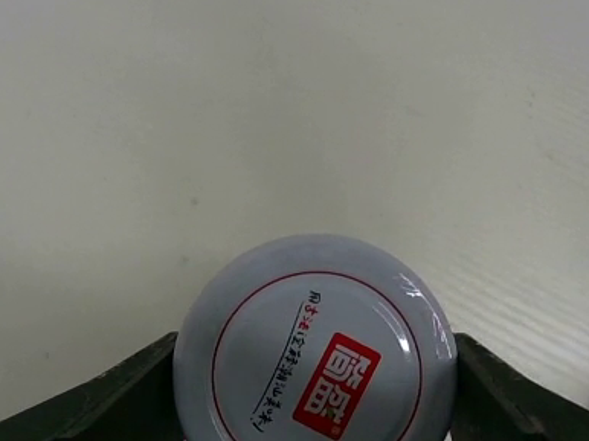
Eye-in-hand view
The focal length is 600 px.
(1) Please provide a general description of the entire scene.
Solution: A round, pale object with a glossy top sits at the bottom of the view, between two dark gripper fingers. Its top bears a thin red ring, a red rectangular emblem with white characters, and a line of mostly black writing. The surrounding background is a plain, off-white surface with a few faint specks.
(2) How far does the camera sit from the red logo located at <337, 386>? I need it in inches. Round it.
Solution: 5 in
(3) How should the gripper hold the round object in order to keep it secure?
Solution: Grip it evenly from opposite sides.
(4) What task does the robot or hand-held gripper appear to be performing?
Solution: Gripping or holding a round object.
